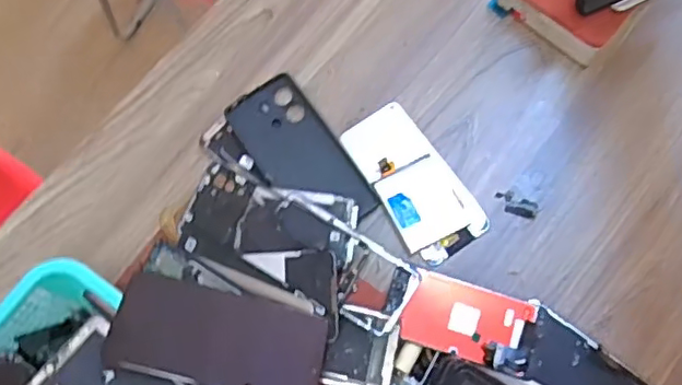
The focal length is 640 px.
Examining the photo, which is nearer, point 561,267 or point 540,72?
point 561,267

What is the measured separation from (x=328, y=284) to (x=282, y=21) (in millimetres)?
300

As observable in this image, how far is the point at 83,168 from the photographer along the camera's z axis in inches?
24.60

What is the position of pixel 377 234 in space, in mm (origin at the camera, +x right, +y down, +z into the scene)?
(34, 39, 591)

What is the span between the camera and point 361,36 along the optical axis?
0.662m

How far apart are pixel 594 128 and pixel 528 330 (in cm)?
21.9

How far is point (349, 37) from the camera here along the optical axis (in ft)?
2.169

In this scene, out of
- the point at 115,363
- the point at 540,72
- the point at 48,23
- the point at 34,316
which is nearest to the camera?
the point at 115,363

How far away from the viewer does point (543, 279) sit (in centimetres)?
58.0

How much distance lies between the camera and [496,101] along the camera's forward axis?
25.02 inches

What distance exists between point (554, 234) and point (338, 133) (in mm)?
223

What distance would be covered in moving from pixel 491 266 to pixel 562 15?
9.66 inches

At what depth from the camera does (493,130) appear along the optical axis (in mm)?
624

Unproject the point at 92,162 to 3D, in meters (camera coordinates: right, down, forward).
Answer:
(-0.242, -0.029, 0.626)

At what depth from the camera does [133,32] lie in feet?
4.827

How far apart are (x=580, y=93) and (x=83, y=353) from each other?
1.654 feet

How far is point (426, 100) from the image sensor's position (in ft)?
2.075

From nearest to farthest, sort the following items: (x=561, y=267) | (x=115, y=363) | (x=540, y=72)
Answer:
(x=115, y=363)
(x=561, y=267)
(x=540, y=72)

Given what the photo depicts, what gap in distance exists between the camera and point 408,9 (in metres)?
0.672

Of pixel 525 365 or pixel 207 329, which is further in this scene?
pixel 525 365

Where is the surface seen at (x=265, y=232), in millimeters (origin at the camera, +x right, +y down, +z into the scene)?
(-64, 34, 541)

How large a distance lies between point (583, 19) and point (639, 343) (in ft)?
0.981

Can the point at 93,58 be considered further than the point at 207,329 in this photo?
Yes
